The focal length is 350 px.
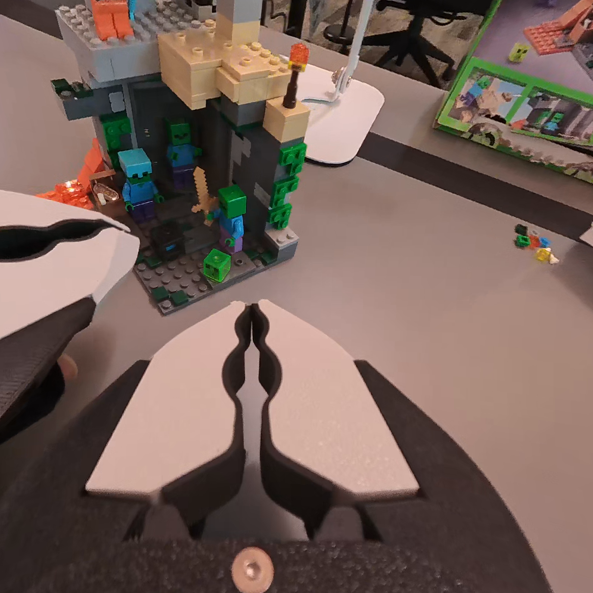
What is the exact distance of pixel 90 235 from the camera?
12.5cm

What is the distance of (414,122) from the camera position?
389 mm

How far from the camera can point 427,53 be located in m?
2.094

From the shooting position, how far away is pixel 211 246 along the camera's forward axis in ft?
0.733

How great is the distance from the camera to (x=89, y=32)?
16.1 cm

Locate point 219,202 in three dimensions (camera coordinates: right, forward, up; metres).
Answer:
(-0.047, 0.202, 0.054)

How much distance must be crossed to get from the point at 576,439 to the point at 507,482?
0.179 feet

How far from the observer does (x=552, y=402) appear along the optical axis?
0.215 metres

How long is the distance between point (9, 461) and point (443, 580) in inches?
6.75

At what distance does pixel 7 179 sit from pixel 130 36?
0.479 feet

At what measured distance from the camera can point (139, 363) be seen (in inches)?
3.48

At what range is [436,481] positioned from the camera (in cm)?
6.7

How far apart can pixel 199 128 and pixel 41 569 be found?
0.242 metres

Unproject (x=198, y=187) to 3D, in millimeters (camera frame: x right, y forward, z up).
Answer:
(-56, 192, 59)

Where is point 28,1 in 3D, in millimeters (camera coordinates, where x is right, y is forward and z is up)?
(-314, 394, 338)

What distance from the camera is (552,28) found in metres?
0.320

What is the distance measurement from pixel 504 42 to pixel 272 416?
387mm
